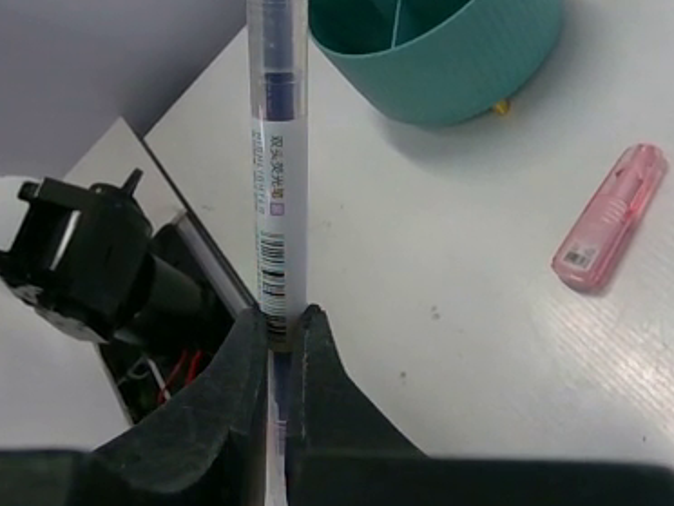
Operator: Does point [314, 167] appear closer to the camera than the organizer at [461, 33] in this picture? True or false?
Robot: false
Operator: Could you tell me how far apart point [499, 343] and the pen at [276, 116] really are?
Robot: My estimate is 28.8 cm.
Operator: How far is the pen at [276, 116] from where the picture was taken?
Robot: The depth is 12.3 cm.
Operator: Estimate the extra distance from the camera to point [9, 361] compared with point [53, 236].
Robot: My estimate is 22.9 cm.
